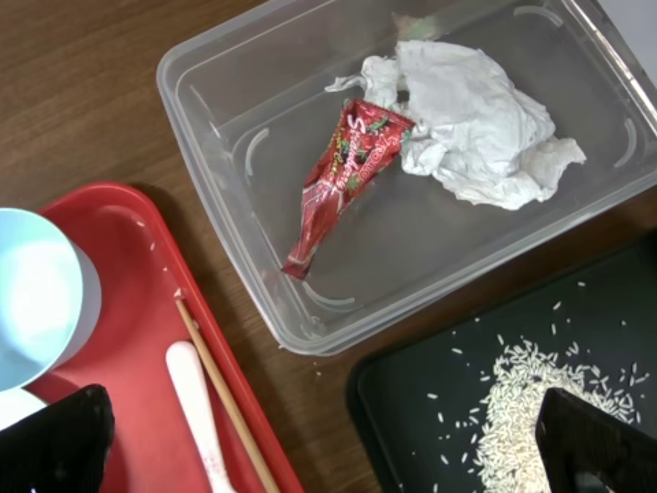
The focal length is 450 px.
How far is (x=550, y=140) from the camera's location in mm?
321

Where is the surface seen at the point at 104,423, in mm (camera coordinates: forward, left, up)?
(92, 47, -37)

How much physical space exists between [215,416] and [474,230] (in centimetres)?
22.4

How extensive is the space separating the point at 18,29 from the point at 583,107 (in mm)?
462

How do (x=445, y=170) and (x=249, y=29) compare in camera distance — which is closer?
(x=249, y=29)

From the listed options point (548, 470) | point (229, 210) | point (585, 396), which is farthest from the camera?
point (585, 396)

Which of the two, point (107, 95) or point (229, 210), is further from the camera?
point (107, 95)

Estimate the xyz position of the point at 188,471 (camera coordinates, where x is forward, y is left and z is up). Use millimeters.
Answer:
(299, 95, -153)

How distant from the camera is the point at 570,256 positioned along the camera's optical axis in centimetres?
31.8

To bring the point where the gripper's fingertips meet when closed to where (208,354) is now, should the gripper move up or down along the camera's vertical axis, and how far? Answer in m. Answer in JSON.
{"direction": "down", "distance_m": 0.040}

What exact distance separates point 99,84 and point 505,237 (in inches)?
13.39

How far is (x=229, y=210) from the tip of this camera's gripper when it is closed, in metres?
0.15

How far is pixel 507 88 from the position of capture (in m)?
0.27

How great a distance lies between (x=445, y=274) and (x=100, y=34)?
0.34 m

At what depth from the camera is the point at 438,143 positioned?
0.992ft

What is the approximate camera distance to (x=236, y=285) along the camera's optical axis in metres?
0.32

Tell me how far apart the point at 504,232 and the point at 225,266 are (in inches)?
8.05

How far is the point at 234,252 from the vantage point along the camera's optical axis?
0.22m

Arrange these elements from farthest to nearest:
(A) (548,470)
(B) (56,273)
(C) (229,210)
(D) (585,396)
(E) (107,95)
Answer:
1. (E) (107,95)
2. (B) (56,273)
3. (D) (585,396)
4. (C) (229,210)
5. (A) (548,470)

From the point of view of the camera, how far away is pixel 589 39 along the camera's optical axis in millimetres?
342

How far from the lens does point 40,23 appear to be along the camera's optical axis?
0.37 m

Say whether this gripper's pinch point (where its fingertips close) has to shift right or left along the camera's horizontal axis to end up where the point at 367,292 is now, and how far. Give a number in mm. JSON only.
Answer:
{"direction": "right", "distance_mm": 29}

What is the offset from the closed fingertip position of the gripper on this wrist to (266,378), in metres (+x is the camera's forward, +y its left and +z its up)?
(0.217, 0.043, -0.058)

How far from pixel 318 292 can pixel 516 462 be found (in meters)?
0.17

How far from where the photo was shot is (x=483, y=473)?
0.960ft

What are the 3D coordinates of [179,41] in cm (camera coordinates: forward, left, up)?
(36.1, 12.2, 16.8)
